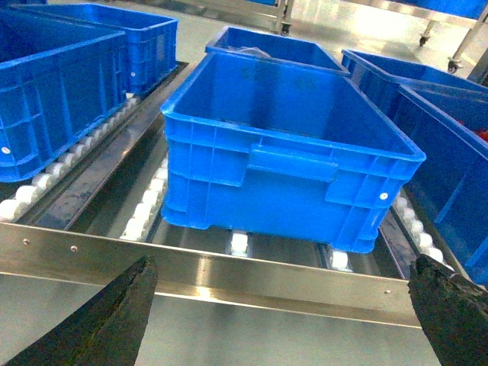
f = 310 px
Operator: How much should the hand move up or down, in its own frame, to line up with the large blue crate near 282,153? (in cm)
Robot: down: 7.0
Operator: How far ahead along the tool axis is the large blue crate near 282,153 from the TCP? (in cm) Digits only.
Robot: 24.6
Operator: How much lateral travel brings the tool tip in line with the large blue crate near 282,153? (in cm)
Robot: right: 2.5
